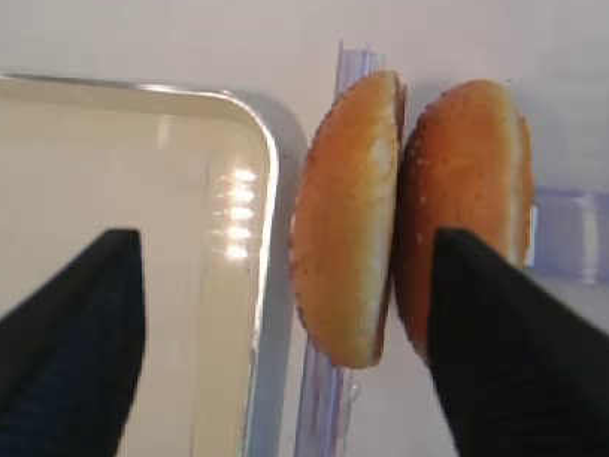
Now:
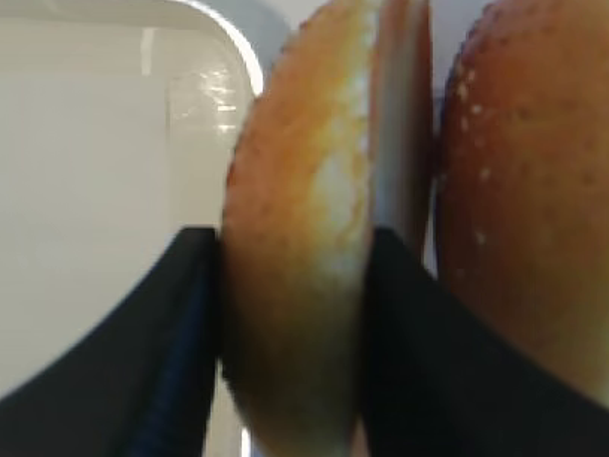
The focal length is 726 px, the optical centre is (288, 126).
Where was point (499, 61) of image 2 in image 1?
[433, 134]
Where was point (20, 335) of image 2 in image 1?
hidden
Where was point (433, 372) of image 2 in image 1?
on the gripper
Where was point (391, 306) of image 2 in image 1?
on the gripper
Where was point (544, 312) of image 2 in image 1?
hidden
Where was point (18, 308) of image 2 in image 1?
hidden
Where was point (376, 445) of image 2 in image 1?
on the gripper
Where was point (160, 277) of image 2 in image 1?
on the gripper
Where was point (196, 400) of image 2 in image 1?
on the gripper
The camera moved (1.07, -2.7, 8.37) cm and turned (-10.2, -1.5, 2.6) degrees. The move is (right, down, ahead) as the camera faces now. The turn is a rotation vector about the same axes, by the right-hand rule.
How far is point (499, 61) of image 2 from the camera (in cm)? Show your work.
Same point in image 1: (433, 134)
Lens distortion: small
Without the rotation = (433, 134) rotated by (10.2, 1.5, -2.6) degrees = (452, -4)
Disparity in y = -4 - 61 = -65 px
Pixels from centre = -4 - 126 = -130 px
Depth = (focal length * move down - pixels from centre * move ahead) / disparity = (726 * (-2.7) - (-130) * 8.37) / (-65) = (-1960.2 - (-1088.1)) / (-65) = -872.1 / (-65) = 13.4 cm
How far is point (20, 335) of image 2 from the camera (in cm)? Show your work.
Same point in image 1: hidden, so can't triangulate
Estimated depth ≈ 24.5 cm
